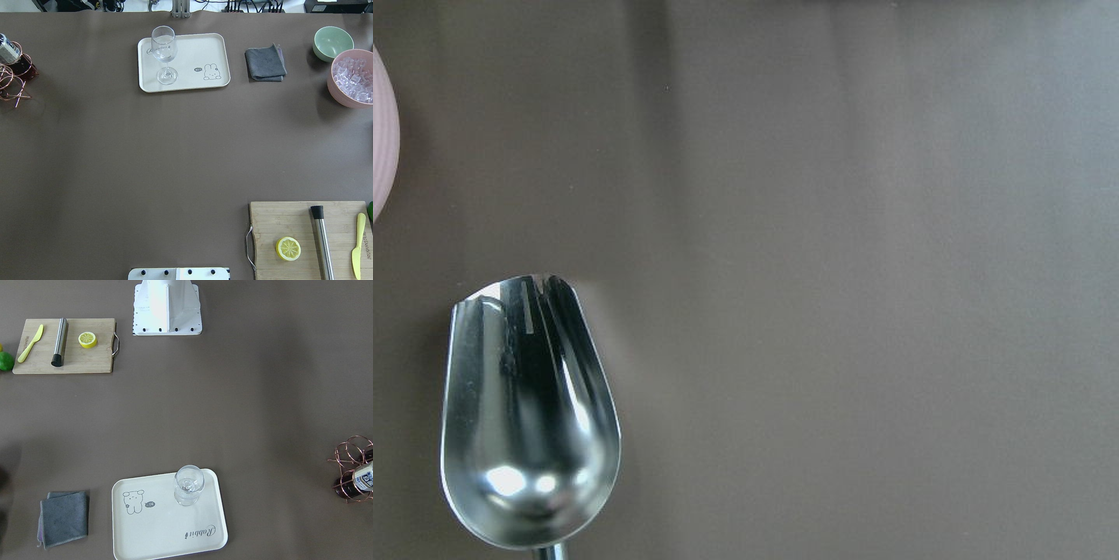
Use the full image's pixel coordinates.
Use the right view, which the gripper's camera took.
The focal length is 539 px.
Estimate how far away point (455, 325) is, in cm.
30.3
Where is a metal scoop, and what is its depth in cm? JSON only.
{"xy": [532, 415], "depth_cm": 30.0}
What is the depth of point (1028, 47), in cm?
33.5
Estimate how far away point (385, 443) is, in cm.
32.5
